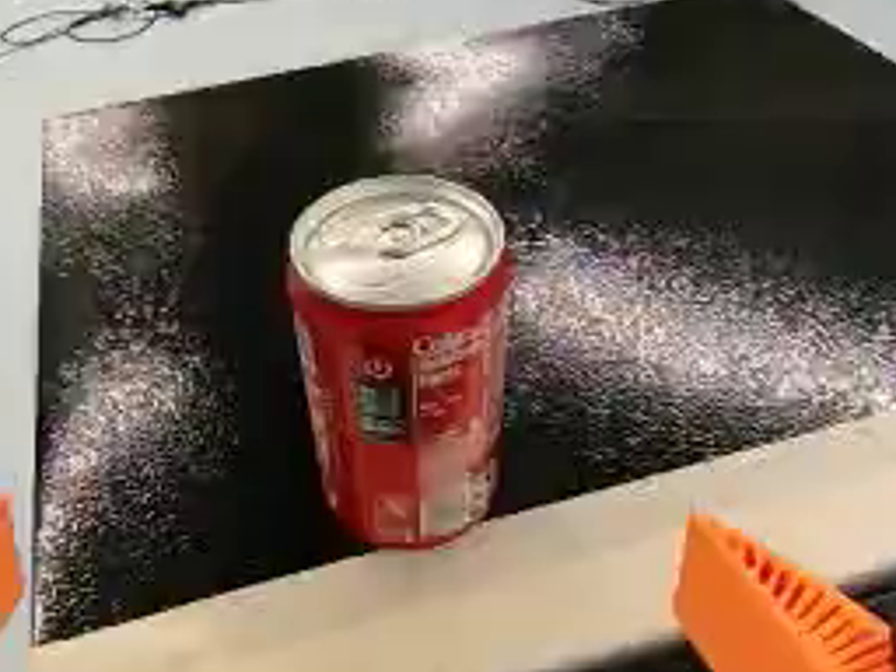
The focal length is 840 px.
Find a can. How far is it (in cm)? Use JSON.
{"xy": [397, 253], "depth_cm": 21.2}
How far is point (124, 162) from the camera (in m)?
0.477
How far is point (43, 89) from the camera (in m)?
2.274
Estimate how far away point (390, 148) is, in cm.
45.5
